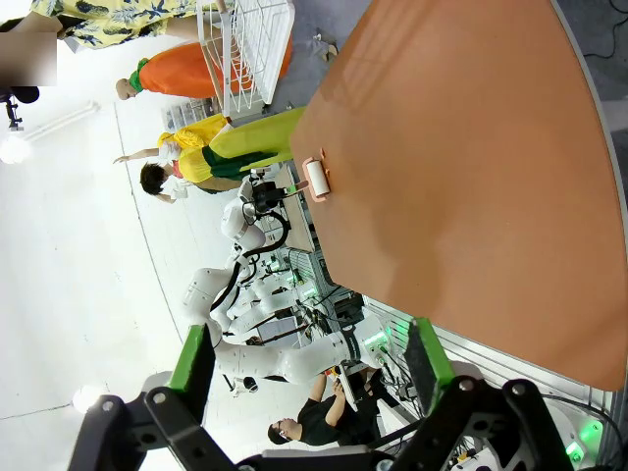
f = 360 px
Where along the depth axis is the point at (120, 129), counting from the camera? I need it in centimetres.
444.4 cm

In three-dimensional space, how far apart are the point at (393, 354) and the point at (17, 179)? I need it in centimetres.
549.0 cm

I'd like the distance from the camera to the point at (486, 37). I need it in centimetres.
32.7 cm

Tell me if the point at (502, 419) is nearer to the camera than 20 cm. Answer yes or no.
Yes

